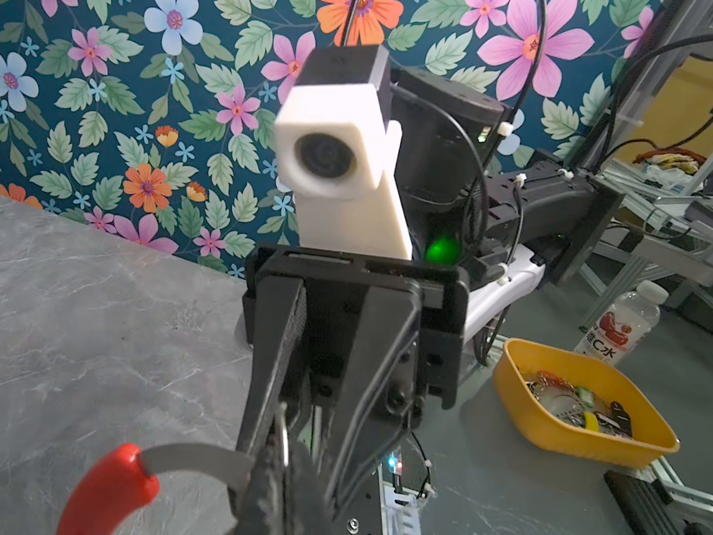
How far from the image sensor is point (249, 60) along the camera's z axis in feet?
1.930

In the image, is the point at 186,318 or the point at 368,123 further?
the point at 186,318

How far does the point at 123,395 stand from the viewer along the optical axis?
1.496ft

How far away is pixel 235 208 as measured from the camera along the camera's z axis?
71.2 centimetres

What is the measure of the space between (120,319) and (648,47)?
776 mm

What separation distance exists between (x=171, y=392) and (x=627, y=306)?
2.526 feet

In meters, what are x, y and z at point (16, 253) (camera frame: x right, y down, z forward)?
(-0.496, -0.017, 0.531)

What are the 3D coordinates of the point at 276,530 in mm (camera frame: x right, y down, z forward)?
(-14, 41, 71)

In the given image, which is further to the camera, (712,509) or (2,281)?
(712,509)

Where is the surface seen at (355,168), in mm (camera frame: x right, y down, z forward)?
(-1, -32, 141)

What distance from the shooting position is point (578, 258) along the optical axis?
47.4 cm

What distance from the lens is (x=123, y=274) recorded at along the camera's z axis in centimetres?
59.2

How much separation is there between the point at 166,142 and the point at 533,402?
2.210 ft

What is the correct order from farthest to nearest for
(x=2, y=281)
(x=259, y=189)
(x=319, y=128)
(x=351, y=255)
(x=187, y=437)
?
(x=259, y=189)
(x=2, y=281)
(x=187, y=437)
(x=351, y=255)
(x=319, y=128)

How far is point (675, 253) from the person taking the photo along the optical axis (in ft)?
2.283

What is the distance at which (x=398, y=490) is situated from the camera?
52.1 cm

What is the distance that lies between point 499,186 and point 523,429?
0.448 meters

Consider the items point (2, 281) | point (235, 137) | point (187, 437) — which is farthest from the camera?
point (235, 137)

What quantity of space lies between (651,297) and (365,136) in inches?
32.97

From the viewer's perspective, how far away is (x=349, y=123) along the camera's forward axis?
0.127 meters

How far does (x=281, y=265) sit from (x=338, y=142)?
0.233 ft

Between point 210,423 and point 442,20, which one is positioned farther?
point 442,20

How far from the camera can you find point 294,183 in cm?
15.0
